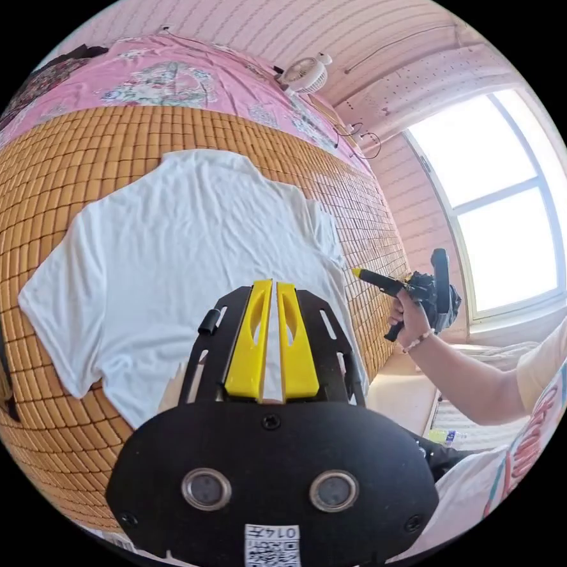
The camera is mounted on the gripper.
The white shirt near (181, 249) vs the point at (421, 216): is the first one nearer the camera? (Y/N) Answer: Y
Check if the point at (225, 189) is closer to camera than the point at (199, 256). (Y/N) Answer: N
Depth of the point at (377, 384) from the viewer (m)? Answer: 1.309
Pick the nearer of the point at (238, 324) and the point at (348, 285). Answer: point at (238, 324)
how far apart the white shirt near (181, 249) and the point at (199, 256)
Give it in m. Answer: 0.028
Where along the depth axis is the point at (124, 267), counting from the camera (m)? Answer: 0.167
In the actual world, the point at (225, 189) is how far from the point at (348, 285) (m)? Answer: 0.360
